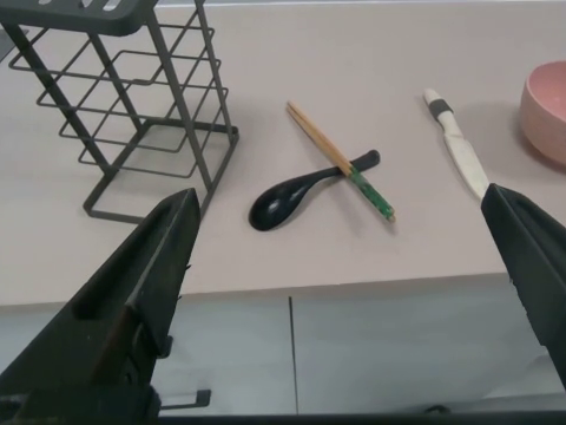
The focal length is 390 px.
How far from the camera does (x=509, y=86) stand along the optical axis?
0.55 meters

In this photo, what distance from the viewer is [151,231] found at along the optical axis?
10.7cm

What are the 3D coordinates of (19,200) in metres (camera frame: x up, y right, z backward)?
(0.013, -0.273, -0.422)

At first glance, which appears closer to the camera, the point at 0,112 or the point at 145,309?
the point at 145,309

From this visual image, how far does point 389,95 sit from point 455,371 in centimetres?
48.1

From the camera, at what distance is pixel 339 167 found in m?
0.42

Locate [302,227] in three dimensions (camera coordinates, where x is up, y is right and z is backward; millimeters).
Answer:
(-15, 20, -383)

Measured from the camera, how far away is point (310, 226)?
15.10 inches

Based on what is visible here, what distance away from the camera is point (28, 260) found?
1.226ft

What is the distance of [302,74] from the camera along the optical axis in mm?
573

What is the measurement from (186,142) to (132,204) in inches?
4.11

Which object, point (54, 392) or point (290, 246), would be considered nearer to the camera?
point (54, 392)

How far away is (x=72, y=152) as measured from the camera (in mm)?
468

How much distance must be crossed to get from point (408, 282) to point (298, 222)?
12.0 cm

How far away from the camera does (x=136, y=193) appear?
0.42 meters

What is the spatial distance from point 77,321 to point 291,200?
1.005 feet

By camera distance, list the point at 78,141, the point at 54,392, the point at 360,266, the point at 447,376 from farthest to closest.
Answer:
the point at 447,376
the point at 78,141
the point at 360,266
the point at 54,392

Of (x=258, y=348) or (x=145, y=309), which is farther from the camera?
(x=258, y=348)

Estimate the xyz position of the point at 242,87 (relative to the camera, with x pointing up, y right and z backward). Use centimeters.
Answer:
(17.5, -5.6, -55.2)

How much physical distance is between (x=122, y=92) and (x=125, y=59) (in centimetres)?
20.6

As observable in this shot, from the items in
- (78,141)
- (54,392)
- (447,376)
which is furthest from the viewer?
(447,376)

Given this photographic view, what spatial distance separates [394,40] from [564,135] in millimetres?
352

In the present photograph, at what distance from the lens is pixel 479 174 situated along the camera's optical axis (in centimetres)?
41.7
